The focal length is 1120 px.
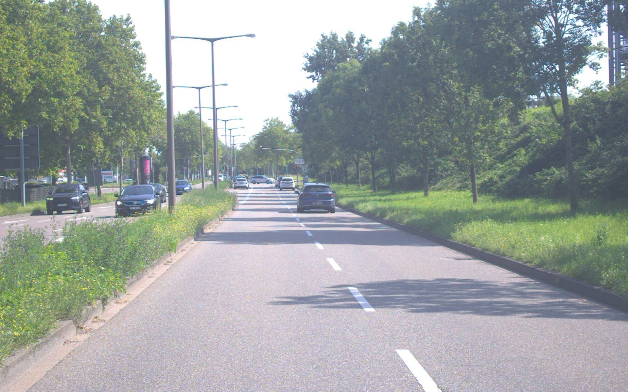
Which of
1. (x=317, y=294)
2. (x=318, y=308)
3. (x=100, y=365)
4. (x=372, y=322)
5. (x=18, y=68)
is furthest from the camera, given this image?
(x=18, y=68)

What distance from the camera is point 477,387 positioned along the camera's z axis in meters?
8.40

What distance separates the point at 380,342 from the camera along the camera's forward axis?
10.8 meters

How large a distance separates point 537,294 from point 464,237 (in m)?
10.4

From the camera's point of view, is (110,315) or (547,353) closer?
(547,353)

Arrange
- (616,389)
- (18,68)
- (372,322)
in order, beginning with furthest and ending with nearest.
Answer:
(18,68) > (372,322) > (616,389)

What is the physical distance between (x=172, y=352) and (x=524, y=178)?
39674mm

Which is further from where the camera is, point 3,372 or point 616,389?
point 616,389

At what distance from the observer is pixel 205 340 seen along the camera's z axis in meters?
10.8

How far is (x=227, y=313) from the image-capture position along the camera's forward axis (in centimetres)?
1316

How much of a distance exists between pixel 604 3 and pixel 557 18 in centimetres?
192

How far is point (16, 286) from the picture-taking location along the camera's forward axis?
11734 mm

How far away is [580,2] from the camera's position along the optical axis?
2919cm

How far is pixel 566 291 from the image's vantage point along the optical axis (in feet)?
51.7

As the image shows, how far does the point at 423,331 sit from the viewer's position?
37.9ft

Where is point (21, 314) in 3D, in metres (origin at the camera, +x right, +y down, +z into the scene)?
(-2.46, 1.03, 9.49)

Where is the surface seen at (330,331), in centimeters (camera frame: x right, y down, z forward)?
(19, 142, 1147)

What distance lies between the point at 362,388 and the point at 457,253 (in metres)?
16.0

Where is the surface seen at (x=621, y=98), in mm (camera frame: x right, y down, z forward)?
(13205, -3960, 47823)

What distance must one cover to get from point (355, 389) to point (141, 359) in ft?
7.32

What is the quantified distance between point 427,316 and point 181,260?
9.25 metres

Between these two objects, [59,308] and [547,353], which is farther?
[59,308]

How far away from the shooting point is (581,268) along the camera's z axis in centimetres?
1627
